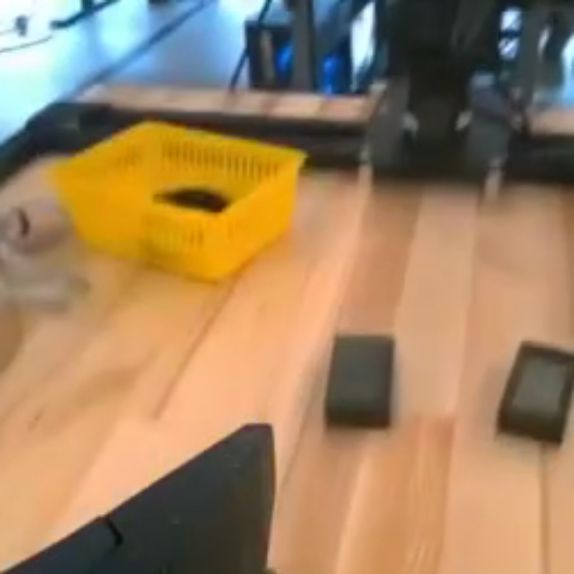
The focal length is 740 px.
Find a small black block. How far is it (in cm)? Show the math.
Position in the image: (360, 369)
Edge pixels: (328, 380), (392, 380)
Span in pixels = 392 - 328 = 64 px
Actual span ≈ 3.4 cm
Depth = focal length · actual span / span in pixels = 740 · 3.4 / 64 = 39.3 cm
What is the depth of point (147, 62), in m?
3.660
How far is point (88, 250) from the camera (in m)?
0.542
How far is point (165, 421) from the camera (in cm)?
39.4
